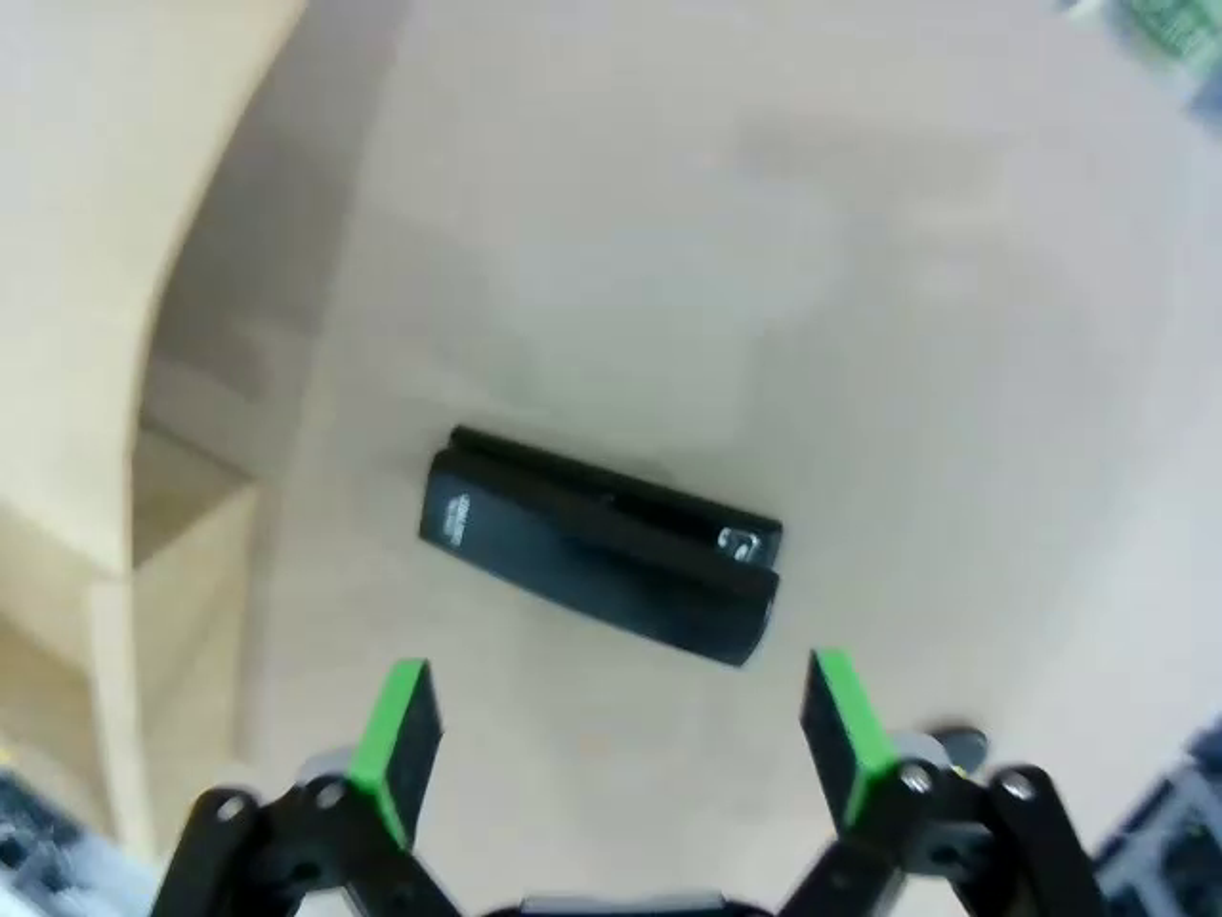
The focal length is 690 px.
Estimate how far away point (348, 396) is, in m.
0.23
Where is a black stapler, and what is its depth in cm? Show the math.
Pixel: (669, 564)
Edge pixels: (426, 494), (772, 598)
Size in pixels = √((772 − 426)² + (598 − 494)²) = 361 px
Actual size ≈ 10.7 cm
Depth = focal length × actual size ÷ size in pixels = 690 × 10.7 ÷ 361 = 20.5 cm
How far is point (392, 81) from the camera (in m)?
0.19
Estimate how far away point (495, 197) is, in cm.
20.2
